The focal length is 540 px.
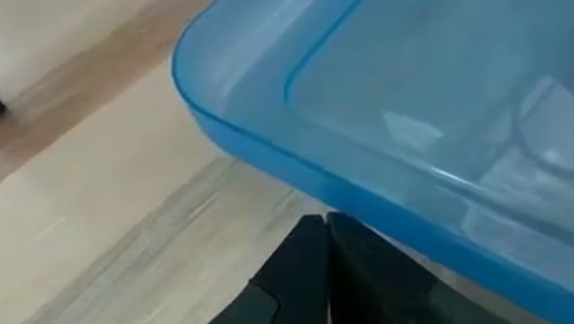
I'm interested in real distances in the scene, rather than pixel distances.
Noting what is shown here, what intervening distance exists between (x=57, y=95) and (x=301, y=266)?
12.7 cm

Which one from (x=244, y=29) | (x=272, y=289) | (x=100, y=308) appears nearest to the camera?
(x=272, y=289)

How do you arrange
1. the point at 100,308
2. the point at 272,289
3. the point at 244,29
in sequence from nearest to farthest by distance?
the point at 272,289 → the point at 100,308 → the point at 244,29

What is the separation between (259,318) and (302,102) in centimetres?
8.9

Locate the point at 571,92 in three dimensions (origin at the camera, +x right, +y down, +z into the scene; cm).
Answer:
(7.1, -1.8, 13.5)

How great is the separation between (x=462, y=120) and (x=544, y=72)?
2.7 cm

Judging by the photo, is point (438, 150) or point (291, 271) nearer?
point (291, 271)

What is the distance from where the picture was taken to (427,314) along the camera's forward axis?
0.217 ft

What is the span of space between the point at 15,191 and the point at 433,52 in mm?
126

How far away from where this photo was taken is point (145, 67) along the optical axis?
175mm

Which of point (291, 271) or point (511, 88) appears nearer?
point (291, 271)

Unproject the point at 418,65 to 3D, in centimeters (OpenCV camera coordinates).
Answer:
(3.6, -2.6, 14.7)

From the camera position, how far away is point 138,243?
5.44 inches

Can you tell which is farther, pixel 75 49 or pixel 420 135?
pixel 75 49

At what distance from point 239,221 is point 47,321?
52 mm

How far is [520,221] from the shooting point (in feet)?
0.392

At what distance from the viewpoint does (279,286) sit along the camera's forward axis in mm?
73

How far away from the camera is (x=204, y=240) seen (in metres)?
0.136

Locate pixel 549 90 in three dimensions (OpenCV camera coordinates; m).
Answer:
(0.066, -0.018, 0.136)

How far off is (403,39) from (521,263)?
7.0 centimetres

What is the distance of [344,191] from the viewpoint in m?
0.126

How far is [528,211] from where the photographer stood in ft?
0.394

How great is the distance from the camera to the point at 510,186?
124 millimetres
